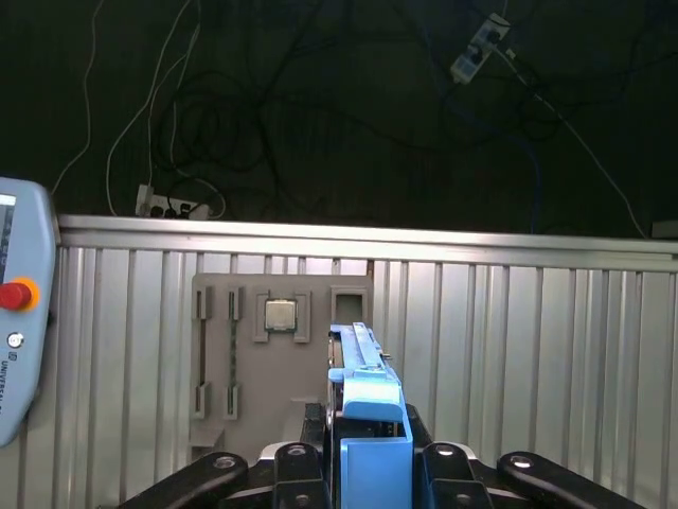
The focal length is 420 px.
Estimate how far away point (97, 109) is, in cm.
134.3
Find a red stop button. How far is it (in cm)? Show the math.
Location: (15, 294)
Edges: (15, 282), (15, 310)
Span in pixels = 310 - 282 = 28 px
Actual span: about 2.9 cm
Depth = focal length * actual span / span in pixels = 420 * 2.9 / 28 = 43.5 cm
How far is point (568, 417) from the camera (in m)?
0.49
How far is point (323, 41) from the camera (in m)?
1.32
